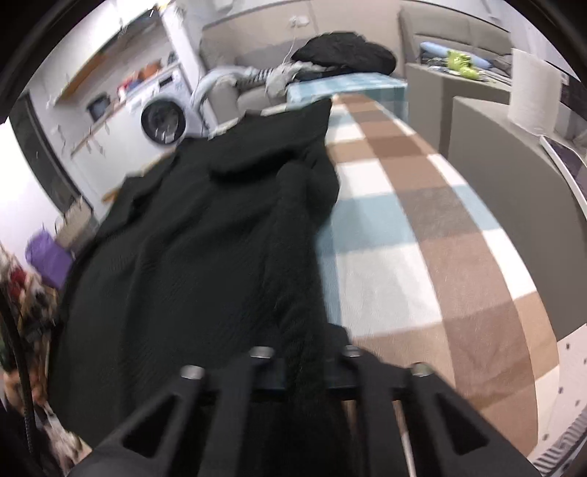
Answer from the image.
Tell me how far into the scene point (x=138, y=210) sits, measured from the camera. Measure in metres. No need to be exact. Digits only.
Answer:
0.31
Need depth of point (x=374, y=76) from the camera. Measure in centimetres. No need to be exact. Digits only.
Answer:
104
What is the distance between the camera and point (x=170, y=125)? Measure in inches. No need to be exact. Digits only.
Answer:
67
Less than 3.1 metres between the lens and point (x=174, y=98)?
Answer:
yes
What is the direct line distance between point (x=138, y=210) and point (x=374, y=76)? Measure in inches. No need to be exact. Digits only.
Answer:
57
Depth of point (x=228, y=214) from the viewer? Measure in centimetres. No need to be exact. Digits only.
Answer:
23
